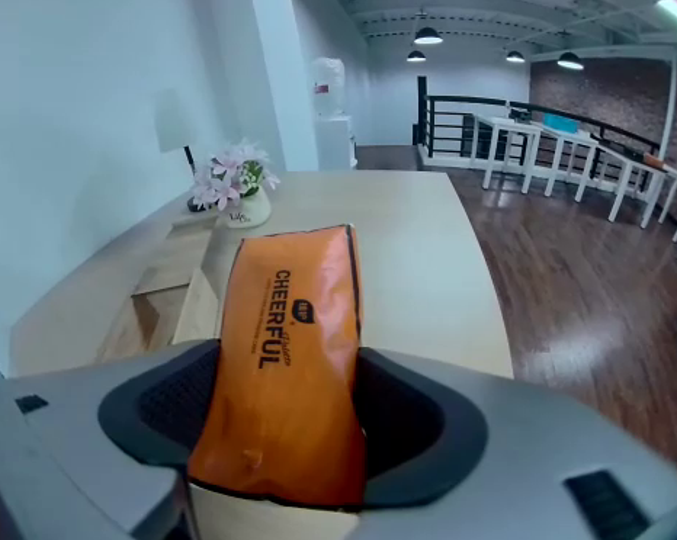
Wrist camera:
Relative to the camera, the spot at (270, 47) sits at a depth of 71.9 cm.
Seen from the camera, the spot at (127, 231) lies at a depth of 53.3 cm.
Depth comparison of the pack at (284, 334) and the spot at (140, 112): the farther is the spot at (140, 112).
The z-distance from the camera to the spot at (372, 57) is 371.6 cm.
The spot at (143, 70) has a depth from the camera of 39.3 cm.
Seen from the camera, of the spot at (419, 205) and the spot at (442, 176) the further one is the spot at (442, 176).
The distance of the pack at (284, 334) from the spot at (442, 176) is about 72.7 cm.
The spot at (140, 112) lies at a distance from the spot at (270, 47) of about 72.8 cm.
